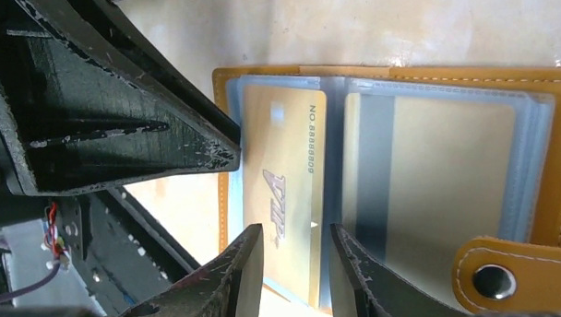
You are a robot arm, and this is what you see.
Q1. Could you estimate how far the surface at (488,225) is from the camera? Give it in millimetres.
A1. Around 108 millimetres.

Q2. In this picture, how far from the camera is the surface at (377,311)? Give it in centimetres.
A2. Around 7.0 centimetres.

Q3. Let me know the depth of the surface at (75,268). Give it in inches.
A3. Around 17.2 inches.

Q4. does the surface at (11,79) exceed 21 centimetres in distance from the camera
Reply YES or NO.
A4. NO.

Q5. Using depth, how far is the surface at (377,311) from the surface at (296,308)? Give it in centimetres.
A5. Around 13.0 centimetres.

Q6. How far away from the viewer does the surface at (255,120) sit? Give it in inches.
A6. Around 6.8 inches.

